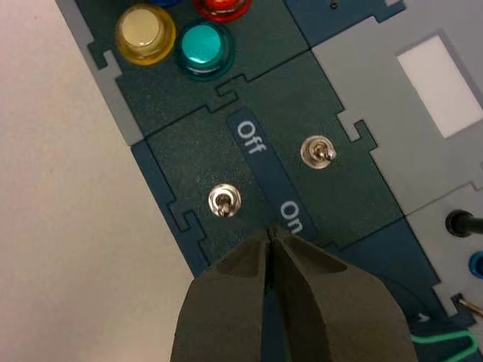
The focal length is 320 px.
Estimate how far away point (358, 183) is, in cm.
16.4
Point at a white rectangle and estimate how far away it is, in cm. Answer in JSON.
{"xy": [438, 82], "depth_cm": 16.4}
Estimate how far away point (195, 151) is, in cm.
17.0
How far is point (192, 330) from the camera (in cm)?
7.0
